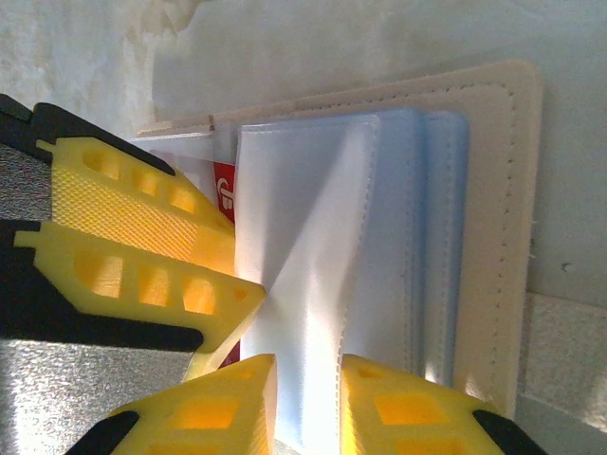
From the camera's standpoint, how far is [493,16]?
0.219 ft

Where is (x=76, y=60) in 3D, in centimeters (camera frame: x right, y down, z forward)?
(-13.7, -10.3, 22.3)

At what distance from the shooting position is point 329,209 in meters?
0.093

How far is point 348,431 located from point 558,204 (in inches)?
2.23

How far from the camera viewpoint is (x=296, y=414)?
112 millimetres

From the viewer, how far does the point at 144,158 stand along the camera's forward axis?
0.373ft

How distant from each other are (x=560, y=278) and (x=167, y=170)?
10.8 centimetres

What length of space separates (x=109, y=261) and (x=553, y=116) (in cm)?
8.7

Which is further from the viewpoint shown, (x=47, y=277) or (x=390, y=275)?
(x=390, y=275)

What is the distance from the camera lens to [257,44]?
111mm

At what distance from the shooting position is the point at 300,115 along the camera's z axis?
0.340 feet

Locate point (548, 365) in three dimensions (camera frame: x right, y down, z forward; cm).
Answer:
(4.7, 2.6, 7.1)

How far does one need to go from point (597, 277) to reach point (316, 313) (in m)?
0.062

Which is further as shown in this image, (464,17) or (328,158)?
(328,158)

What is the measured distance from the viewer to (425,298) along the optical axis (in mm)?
83

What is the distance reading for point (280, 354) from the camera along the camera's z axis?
0.113 meters

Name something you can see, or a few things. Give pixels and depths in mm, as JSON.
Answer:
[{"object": "red credit card", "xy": [226, 190], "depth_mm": 126}, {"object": "tan card holder", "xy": [493, 237], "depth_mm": 73}]
